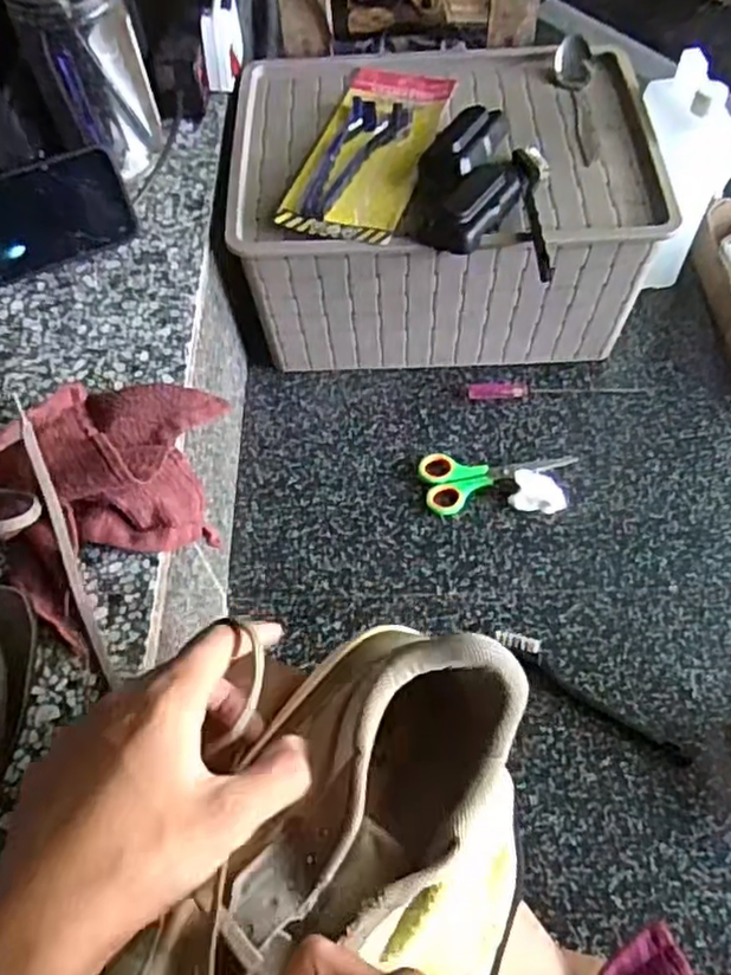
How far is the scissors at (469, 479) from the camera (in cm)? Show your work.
Edge pixels: (418, 464), (576, 463)
Actual size parallel to the image plane ~ 15.3 cm
Apparent size = sqrt((576 - 418)**2 + (464 - 463)**2) = 158 px
Focal length ~ 760 px
Distance = focal length * actual size / apparent size = 760 * 15.3 / 158 = 73.6 cm
